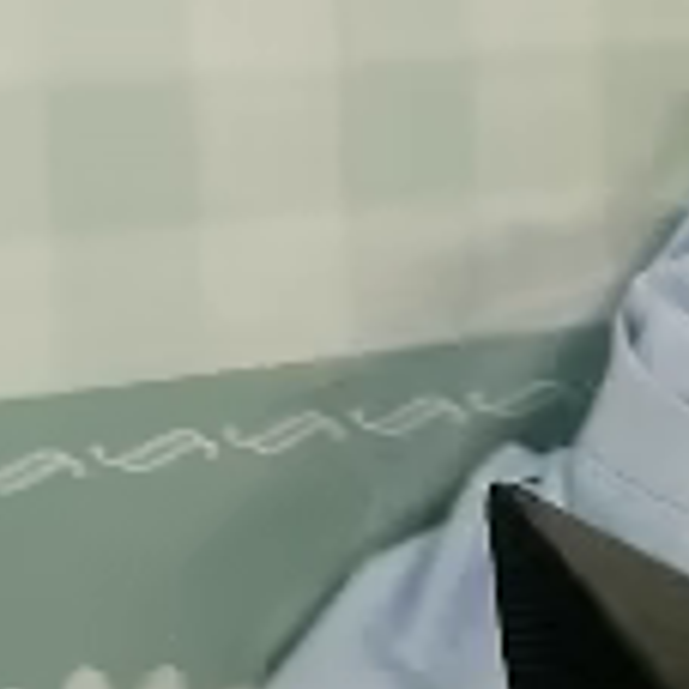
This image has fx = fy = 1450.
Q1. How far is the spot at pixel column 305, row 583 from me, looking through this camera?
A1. 0.376 m

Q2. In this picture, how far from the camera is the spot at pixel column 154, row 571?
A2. 0.360 m

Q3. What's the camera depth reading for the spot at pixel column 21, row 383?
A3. 0.346 m

